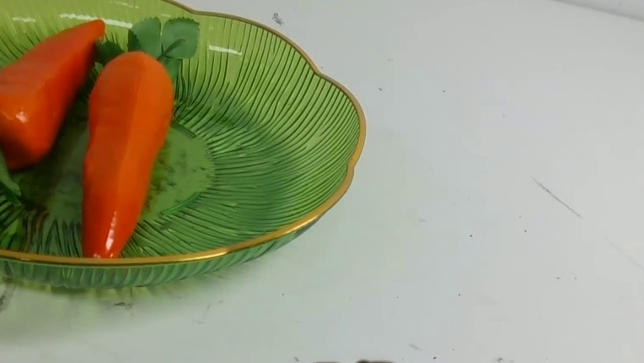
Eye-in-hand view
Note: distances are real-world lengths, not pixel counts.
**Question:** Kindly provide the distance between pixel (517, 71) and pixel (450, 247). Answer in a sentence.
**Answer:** The segment joining pixel (517, 71) and pixel (450, 247) has a length of 23.9 cm.

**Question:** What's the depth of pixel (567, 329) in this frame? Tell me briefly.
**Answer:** The z-distance from the camera to pixel (567, 329) is 35.0 cm.

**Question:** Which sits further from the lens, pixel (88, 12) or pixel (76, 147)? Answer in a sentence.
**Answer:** From the camera's viewpoint, the farther of pixel (76, 147) and pixel (88, 12) is pixel (88, 12).

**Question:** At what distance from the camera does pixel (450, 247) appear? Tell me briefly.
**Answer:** The range from the camera to pixel (450, 247) is 38.6 cm.

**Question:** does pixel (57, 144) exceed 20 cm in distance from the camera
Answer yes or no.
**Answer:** Yes

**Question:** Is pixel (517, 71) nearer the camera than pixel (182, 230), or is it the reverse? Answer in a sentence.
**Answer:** Checking pixel (517, 71) against pixel (182, 230), the one with less depth is pixel (182, 230).

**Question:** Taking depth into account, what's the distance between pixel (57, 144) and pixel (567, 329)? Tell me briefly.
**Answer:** The distance from pixel (57, 144) to pixel (567, 329) is 26.5 cm.

